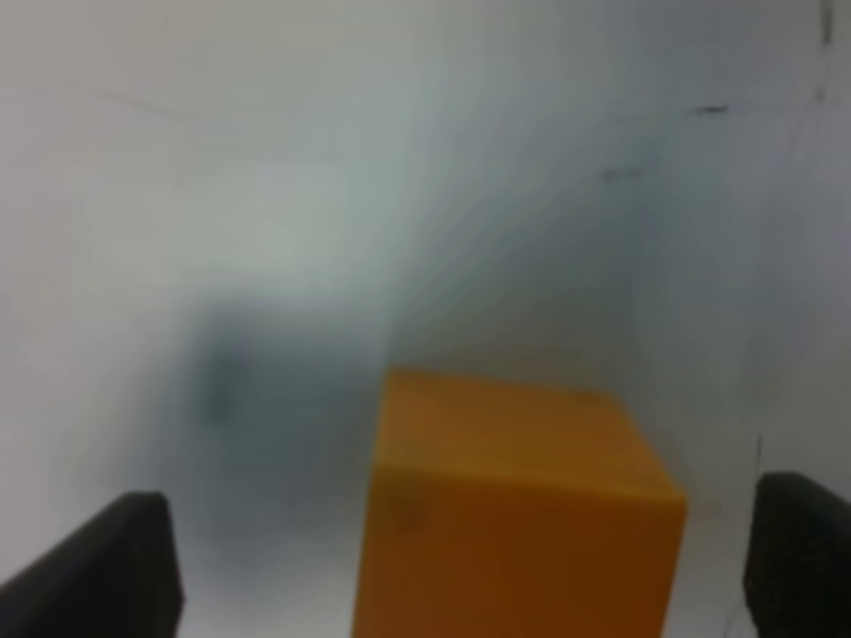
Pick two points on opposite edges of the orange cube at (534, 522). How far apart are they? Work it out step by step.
Real span ≈ 3.7 cm
Edges: (369, 502), (681, 541)
Apparent span = √((681 - 369)² + (541 - 502)²) = 314 px
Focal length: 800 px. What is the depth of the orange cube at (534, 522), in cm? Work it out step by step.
Distance from the camera = focal length × real span / apparent span = 800 × 3.7 / 314 = 9.4 cm
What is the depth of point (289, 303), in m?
0.124
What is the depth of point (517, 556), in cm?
9.4
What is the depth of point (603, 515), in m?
0.093
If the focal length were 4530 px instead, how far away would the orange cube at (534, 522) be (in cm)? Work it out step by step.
Distance from the camera = focal length × real span / apparent span = 4530 × 3.7 / 314 = 53.4 cm
